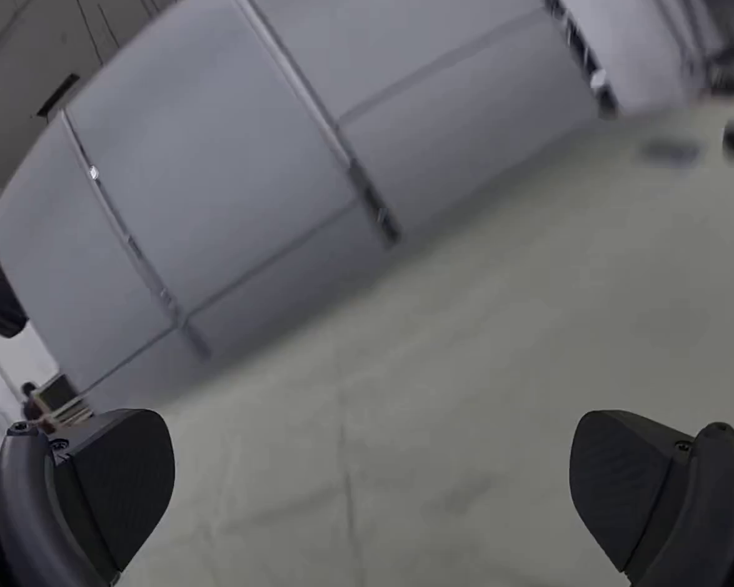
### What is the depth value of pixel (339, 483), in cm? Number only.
34.8

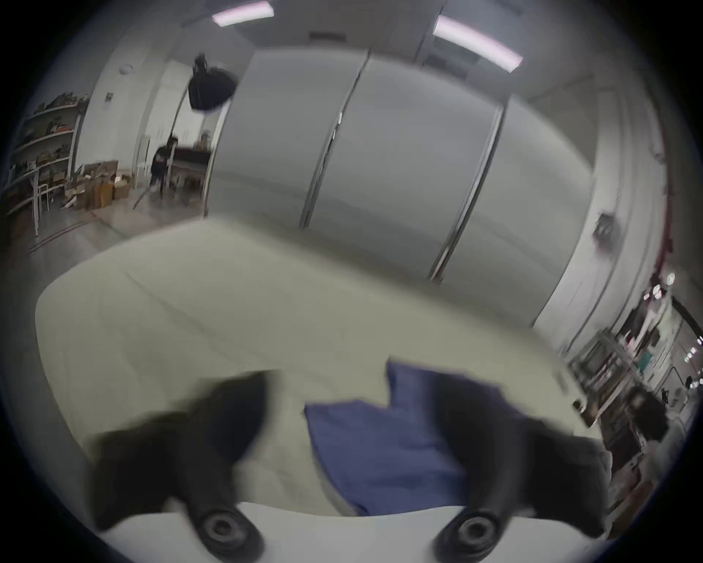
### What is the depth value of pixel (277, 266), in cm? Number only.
62.0

